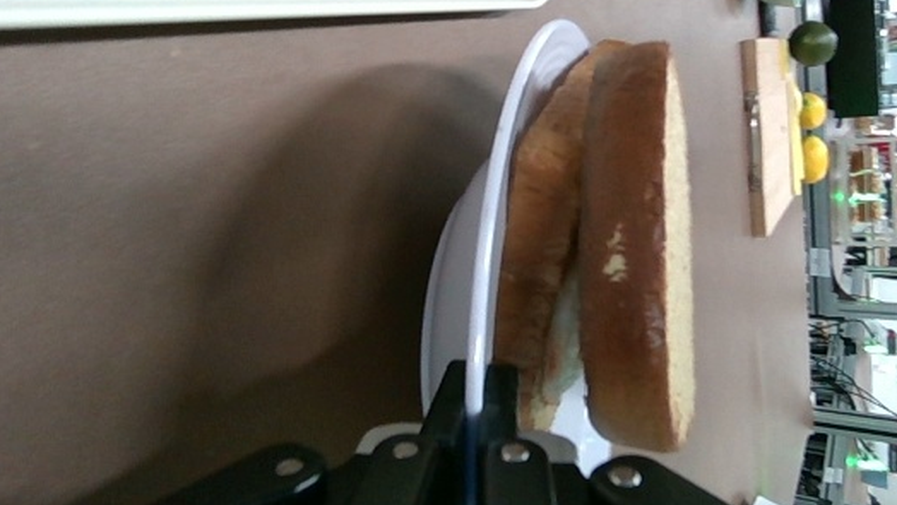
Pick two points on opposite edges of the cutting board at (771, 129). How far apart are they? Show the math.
True span ≈ 23.9 cm
Edge pixels: (766, 37), (778, 224)
Apparent span = √((778 − 766)² + (224 − 37)²) = 187 px
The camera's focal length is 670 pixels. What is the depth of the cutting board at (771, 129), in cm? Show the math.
Depth = focal length × true span ÷ apparent span = 670 × 23.9 ÷ 187 = 85.6 cm
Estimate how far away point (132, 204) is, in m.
0.144
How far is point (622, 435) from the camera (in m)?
0.150
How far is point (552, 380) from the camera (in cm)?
16.3
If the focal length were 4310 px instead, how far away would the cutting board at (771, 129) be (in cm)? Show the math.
Depth = focal length × true span ÷ apparent span = 4310 × 23.9 ÷ 187 = 550.9 cm
